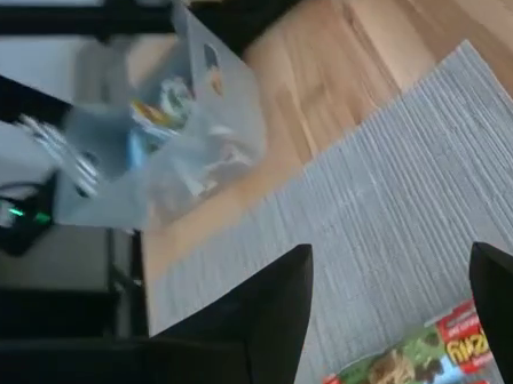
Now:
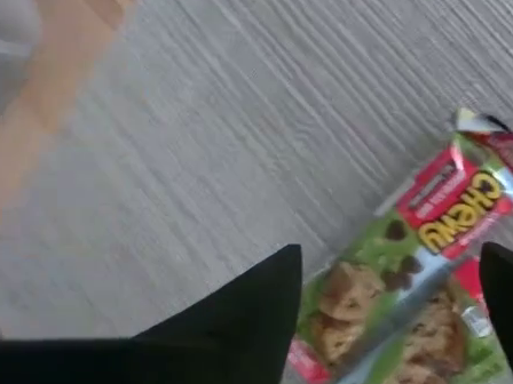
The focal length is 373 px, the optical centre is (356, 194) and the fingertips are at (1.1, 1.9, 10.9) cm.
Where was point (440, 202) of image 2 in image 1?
[465, 329]
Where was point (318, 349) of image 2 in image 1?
out of view
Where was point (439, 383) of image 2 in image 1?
out of view
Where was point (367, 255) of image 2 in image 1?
[409, 350]
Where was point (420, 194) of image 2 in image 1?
[454, 320]
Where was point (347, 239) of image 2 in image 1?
[400, 336]
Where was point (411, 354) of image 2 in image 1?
out of view
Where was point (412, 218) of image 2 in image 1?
[445, 334]
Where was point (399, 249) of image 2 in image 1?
[431, 353]
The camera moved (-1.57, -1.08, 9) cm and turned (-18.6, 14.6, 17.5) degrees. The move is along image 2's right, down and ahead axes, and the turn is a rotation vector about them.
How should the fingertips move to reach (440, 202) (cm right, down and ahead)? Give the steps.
In image 1: (465, 329)
Lens distortion: small
With the camera's turn undone = (465, 329) rotated by (18.6, -14.6, -17.5) degrees = (379, 179)
Disparity in x = 379 − 440 = -61 px
Pixels from centre = 379 − 356 = 23 px
Depth = (focal length × move right − pixels from centre × move ahead) / disparity = (373 × (-1.57) − 23 × 9) / (-61) = (-585.61 − 207) / (-61) = -792.61 / (-61) = 13.0 cm
Right of the camera = (x − centre x) × depth / focal length = (440 − 356) × 13.0 / 373 = 2.9 cm
Down from the camera = (y − centre y) × depth / focal length = (202 − 194) × 13.0 / 373 = 0.3 cm
Offset = (right, down, depth) − fingertips = (2.9, 0.3, 13.0) − (1.1, 1.9, 10.9) = (1.8, -1.6, 2.1) cm
Between the fingers? no
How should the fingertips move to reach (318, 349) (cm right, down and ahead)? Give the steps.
In image 1: out of view, so can't triangulate
Depth ≈ 16.0 cm
Right of the camera = (x − centre x) × depth / focal length = (318 − 356) × 16.0 / 373 = -1.6 cm
Down from the camera = (y − centre y) × depth / focal length = (349 − 194) × 16.0 / 373 = 6.6 cm
Offset = (right, down, depth) − fingertips = (-1.6, 6.6, 16.0) − (1.1, 1.9, 10.9) = (-2.7, 4.7, 5.1) cm
Between the fingers? no
